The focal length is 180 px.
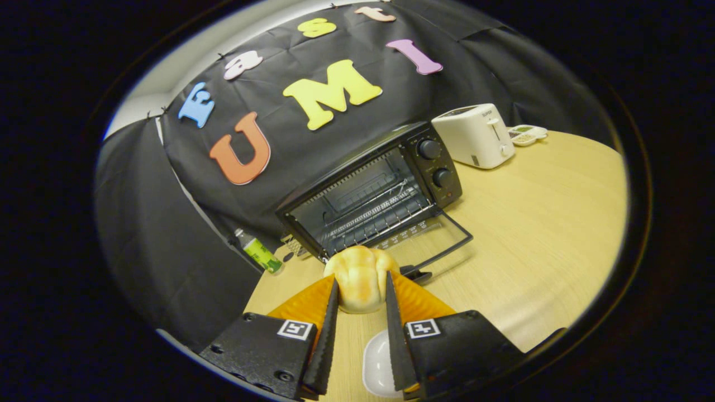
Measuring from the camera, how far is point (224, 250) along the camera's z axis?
65.6 cm

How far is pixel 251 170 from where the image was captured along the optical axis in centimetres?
65.1

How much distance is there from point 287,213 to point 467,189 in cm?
40.3

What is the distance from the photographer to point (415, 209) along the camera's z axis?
35.9 cm

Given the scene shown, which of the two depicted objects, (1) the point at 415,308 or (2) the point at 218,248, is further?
(2) the point at 218,248

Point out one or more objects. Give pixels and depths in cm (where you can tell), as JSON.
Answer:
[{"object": "pale yellow bread roll", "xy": [361, 277], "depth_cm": 12.5}, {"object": "white pop-up toaster", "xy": [475, 135], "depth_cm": 31.2}, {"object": "black toaster oven", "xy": [379, 190]}, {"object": "green bottle", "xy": [258, 251], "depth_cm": 46.2}, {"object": "white plate", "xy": [379, 365]}, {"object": "wooden tabletop", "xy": [536, 223]}]

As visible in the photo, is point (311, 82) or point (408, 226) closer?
point (408, 226)

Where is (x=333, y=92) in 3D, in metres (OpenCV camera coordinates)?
(-0.123, -0.535, 0.606)

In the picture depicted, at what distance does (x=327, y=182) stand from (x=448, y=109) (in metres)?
0.716

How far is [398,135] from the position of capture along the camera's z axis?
280 mm

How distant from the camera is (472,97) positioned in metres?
0.606

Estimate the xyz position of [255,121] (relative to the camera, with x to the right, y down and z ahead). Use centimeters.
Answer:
(-47.4, -42.0, 60.5)

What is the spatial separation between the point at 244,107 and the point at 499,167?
1024 millimetres

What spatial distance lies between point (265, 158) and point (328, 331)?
760mm

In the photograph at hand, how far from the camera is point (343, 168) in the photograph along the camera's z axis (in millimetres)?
293

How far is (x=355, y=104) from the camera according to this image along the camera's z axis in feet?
2.035

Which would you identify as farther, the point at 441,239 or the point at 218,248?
the point at 218,248

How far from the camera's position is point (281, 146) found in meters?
0.645
